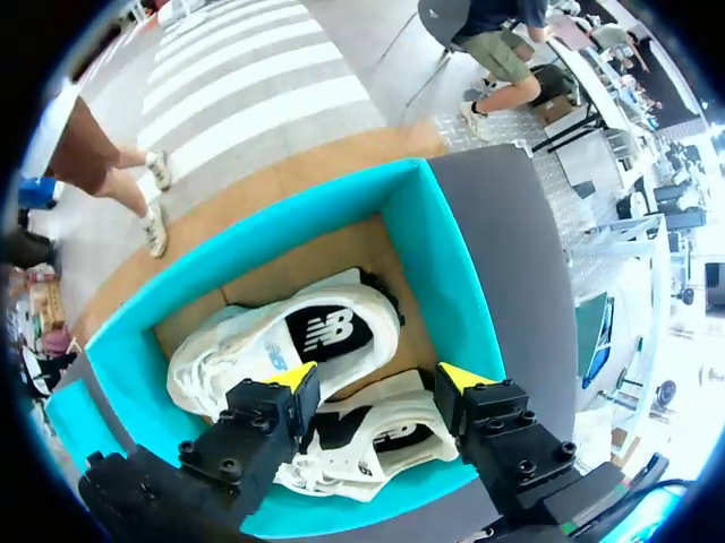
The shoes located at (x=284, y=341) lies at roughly 16.6 centimetres from the camera.
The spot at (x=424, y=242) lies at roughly 19.5 centimetres from the camera.
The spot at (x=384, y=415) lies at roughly 20.7 centimetres from the camera.
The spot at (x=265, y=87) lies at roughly 91.7 centimetres from the camera.
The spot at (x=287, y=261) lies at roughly 25.4 centimetres from the camera.
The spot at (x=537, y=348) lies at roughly 34.0 centimetres from the camera.
